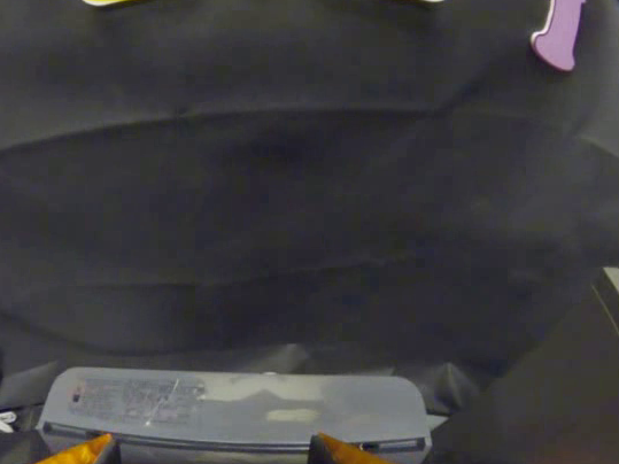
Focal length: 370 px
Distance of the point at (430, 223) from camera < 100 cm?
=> Yes
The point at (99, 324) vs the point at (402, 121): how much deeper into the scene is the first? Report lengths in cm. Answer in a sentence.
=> The gap is 19.7 cm.
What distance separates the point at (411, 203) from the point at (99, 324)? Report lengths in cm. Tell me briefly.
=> 65.0 cm
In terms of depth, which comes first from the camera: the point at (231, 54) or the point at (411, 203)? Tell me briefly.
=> The point at (231, 54), I think.
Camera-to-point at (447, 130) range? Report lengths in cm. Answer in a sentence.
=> I'd estimate 47.2 cm.
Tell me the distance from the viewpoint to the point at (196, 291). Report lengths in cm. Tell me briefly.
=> 63.2 cm or so.
